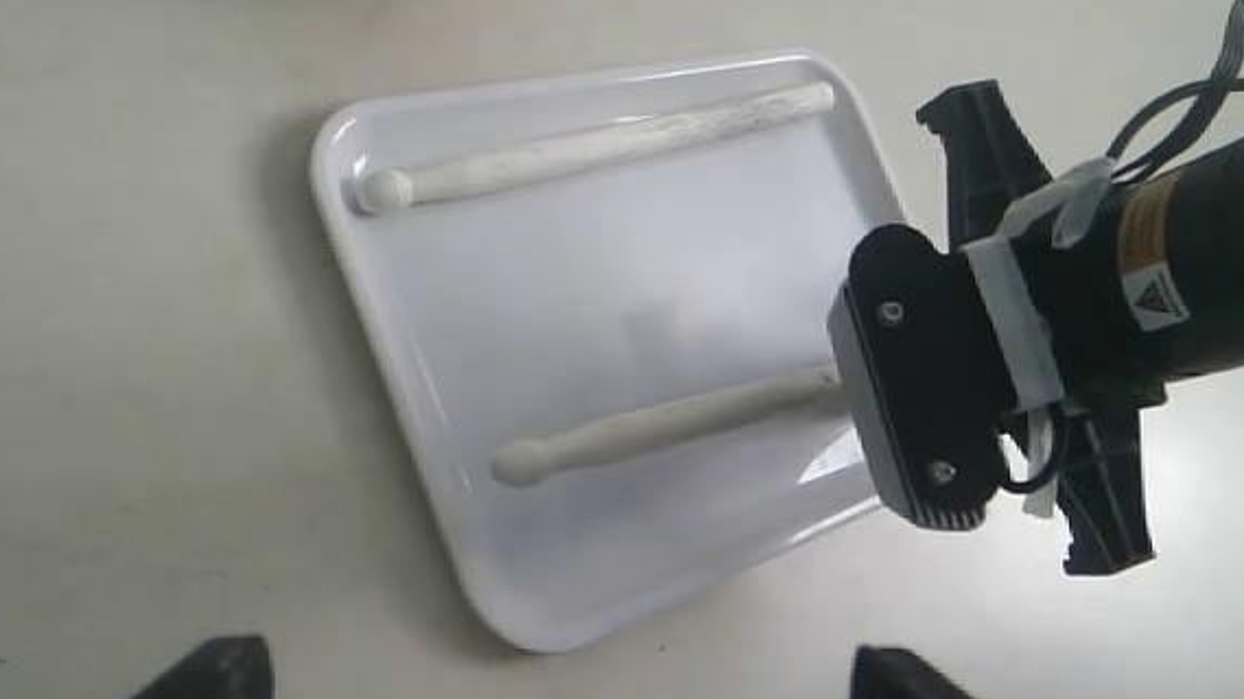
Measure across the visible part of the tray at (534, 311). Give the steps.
Real size ≈ 19.7 cm
Edge pixels: (560, 78), (745, 567)
Size in the image = √((745 - 560)² + (567 - 78)²) = 523 px
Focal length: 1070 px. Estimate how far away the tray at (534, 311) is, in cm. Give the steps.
Distance from the camera = focal length · real size / size in the image = 1070 · 19.7 / 523 = 40.3 cm
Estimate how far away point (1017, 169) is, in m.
0.294
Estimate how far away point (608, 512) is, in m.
0.375
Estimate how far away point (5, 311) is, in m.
0.304
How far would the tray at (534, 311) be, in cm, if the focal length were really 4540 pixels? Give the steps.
Distance from the camera = focal length · real size / size in the image = 4540 · 19.7 / 523 = 171.0 cm
